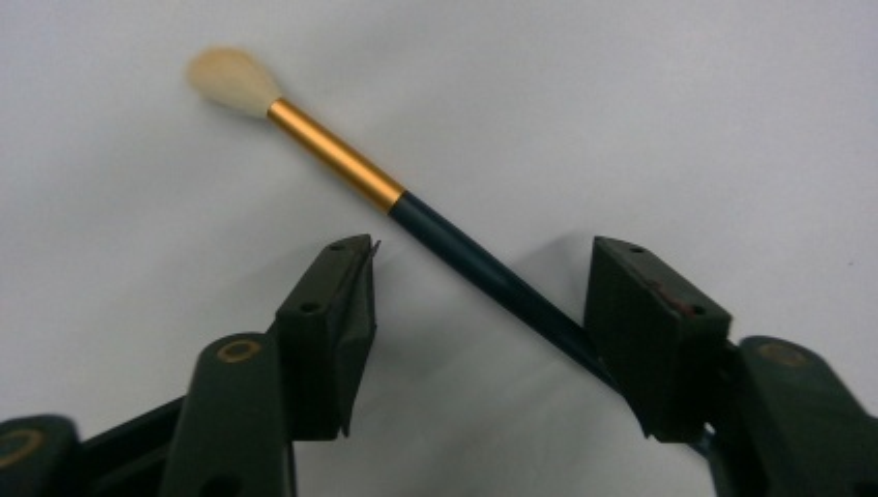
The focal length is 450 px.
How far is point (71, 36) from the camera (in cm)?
10.6
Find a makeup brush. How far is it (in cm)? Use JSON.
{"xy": [230, 77], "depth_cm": 10.4}
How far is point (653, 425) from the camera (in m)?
0.070
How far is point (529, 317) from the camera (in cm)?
10.4
